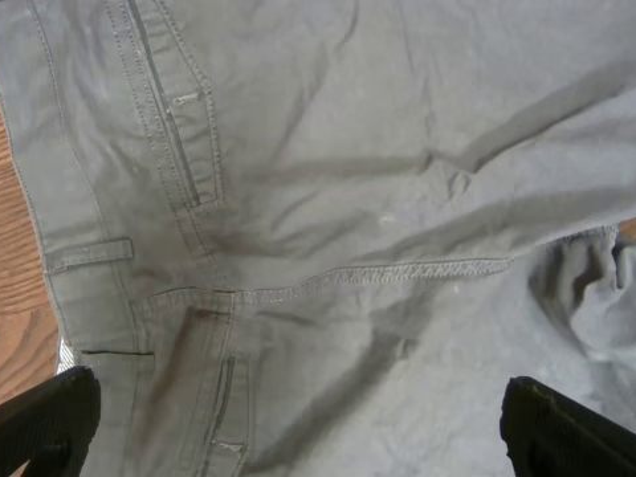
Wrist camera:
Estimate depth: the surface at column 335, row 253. Around 286 millimeters.
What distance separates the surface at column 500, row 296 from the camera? Around 301 millimeters.
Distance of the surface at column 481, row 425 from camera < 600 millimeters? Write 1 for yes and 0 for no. 1
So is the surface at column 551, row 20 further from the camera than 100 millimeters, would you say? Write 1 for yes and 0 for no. 1
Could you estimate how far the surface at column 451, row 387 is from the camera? Around 303 millimeters.
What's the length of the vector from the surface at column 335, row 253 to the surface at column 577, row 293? Around 168 millimeters.
